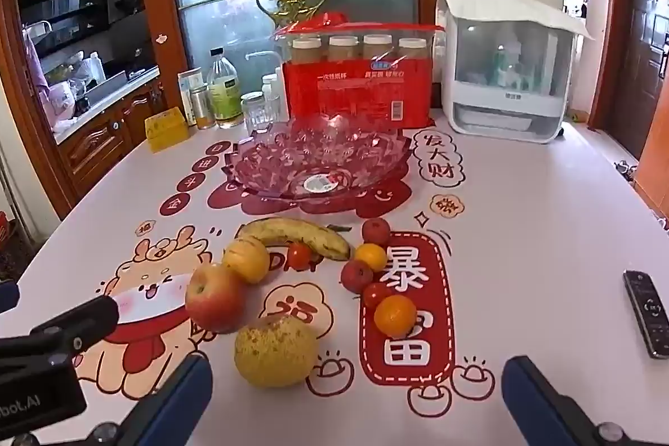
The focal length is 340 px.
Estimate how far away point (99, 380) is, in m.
0.290
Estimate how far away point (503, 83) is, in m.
0.557
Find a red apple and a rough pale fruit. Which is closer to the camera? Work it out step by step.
Red apple: at (215, 293), depth ≈ 31.3 cm
Rough pale fruit: at (275, 351), depth ≈ 26.2 cm
Comparison: 26.2 < 31.3
Closer: rough pale fruit
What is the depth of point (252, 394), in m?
0.290
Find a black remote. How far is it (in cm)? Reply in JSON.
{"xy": [647, 318], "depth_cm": 29.4}
